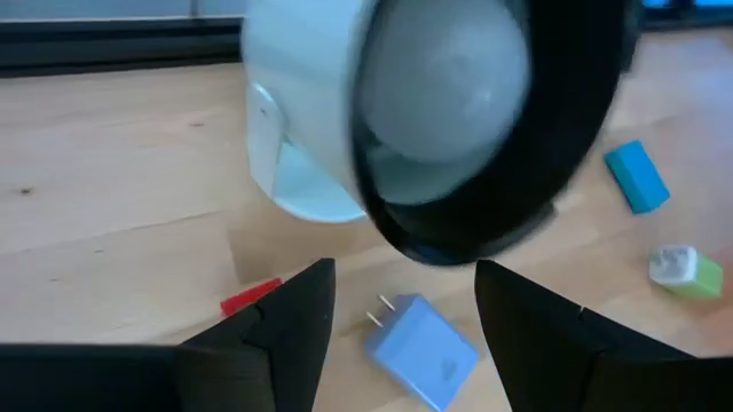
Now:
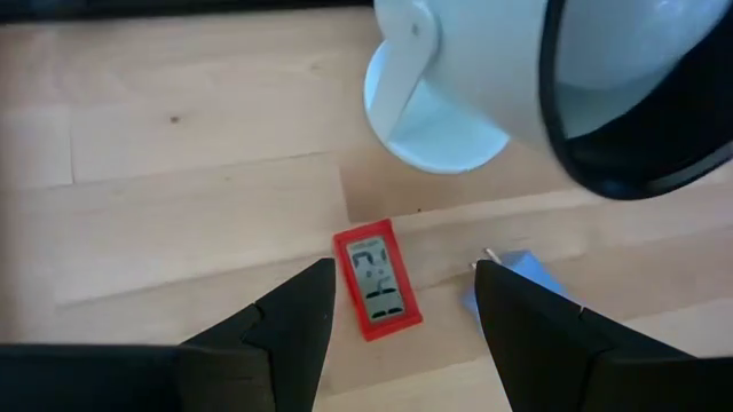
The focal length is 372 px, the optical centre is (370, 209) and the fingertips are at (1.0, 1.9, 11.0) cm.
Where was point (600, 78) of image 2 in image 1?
[439, 152]
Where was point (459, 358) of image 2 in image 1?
[368, 405]
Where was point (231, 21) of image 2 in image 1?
[98, 80]
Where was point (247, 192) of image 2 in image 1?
[125, 263]
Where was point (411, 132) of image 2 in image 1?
[297, 187]
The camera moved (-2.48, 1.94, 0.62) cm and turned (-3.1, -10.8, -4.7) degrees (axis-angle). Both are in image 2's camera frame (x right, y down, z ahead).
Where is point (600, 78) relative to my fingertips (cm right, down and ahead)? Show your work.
Match in image 1: (439, 152)
Lens distortion: small
Without the rotation = (439, 152) rotated by (3.1, 10.8, 4.7) degrees = (522, 137)
Disparity in x = 522 - 600 = -78 px
Pixels from centre = 522 - 370 = 152 px
Depth = (focal length * move right - pixels from centre * move ahead) / disparity = (372 * (-2.48) - 152 * 0.62) / (-78) = (-922.56 - 94.24) / (-78) = -1016.8 / (-78) = 13.0 cm
Right of the camera = (x - centre x) * depth / focal length = (600 - 370) * 13.0 / 372 = 8.0 cm
Down from the camera = (y - centre y) * depth / focal length = (78 - 209) * 13.0 / 372 = -4.6 cm
Offset = (right, down, depth) - fingertips = (8.0, -4.6, 13.0) - (1.0, 1.9, 11.0) = (7.0, -6.5, 2.0) cm
Between the fingers? no
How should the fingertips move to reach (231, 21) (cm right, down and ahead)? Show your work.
Match in image 1: (98, 80)
Lens distortion: small
Without the rotation = (98, 80) rotated by (3.1, 10.8, 4.7) degrees = (200, 55)
Disparity in y = 55 - 21 = 34 px
Pixels from centre = 55 - 209 = -154 px
Depth = (focal length * move down - pixels from centre * move ahead) / disparity = (372 * 1.94 - (-154) * 0.62) / 34 = (721.68 - (-95.48)) / 34 = 817.16 / 34 = 24.0 cm
Right of the camera: about -9.1 cm
Down from the camera: about -12.3 cm
Offset = (right, down, depth) - fingertips = (-9.1, -12.3, 24.0) - (1.0, 1.9, 11.0) = (-10.1, -14.2, 13.0) cm
Between the fingers? no
